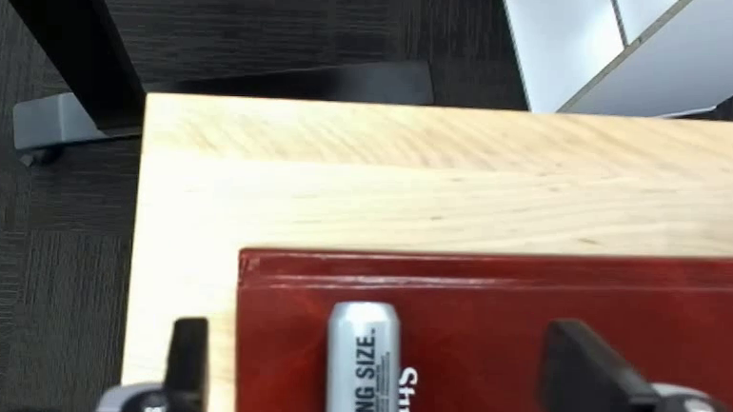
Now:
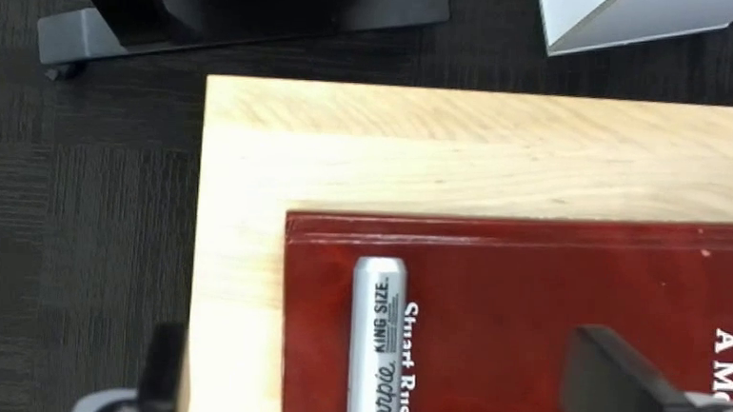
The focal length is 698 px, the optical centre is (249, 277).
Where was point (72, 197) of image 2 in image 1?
[44, 286]
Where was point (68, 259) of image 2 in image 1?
[37, 352]
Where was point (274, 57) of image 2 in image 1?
hidden
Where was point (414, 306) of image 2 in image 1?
[411, 372]
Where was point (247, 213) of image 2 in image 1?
[194, 260]
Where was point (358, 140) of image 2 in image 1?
[332, 168]
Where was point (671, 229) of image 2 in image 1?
out of view
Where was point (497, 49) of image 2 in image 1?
hidden
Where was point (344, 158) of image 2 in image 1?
[315, 190]
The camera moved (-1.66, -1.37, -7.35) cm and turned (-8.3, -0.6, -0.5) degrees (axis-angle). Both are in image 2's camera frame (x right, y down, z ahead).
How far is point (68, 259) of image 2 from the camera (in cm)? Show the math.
In image 1: (37, 352)
Lens distortion: small
Corrected for the turn = (37, 352) rotated by (8.3, 0.6, 0.5) degrees = (46, 249)
Parallax in x = 46 - 68 = -22 px
Pixels from centre = 46 - 249 = -203 px
Depth = (focal length * move right - pixels from centre * move ahead) / parallax = (698 * (-1.66) - (-203) * (-7.35)) / (-22) = (-1158.68 - 1492.05) / (-22) = -2650.73 / (-22) = 120.5 cm
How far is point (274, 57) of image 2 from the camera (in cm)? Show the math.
In image 1: hidden, so can't triangulate
Depth ~ 119.3 cm
